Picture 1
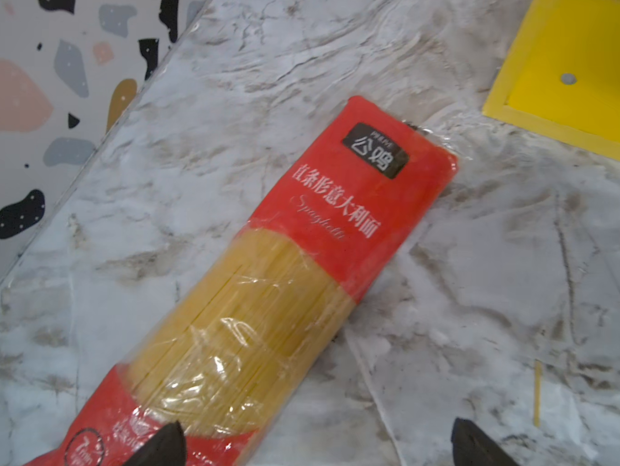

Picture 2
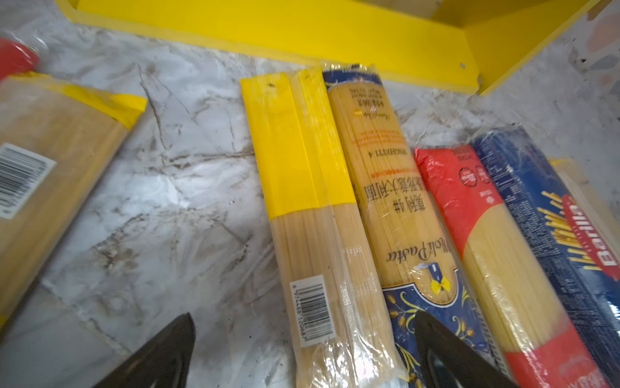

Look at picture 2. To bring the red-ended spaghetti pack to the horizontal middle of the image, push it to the left.
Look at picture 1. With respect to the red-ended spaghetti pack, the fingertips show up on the right side of the frame.
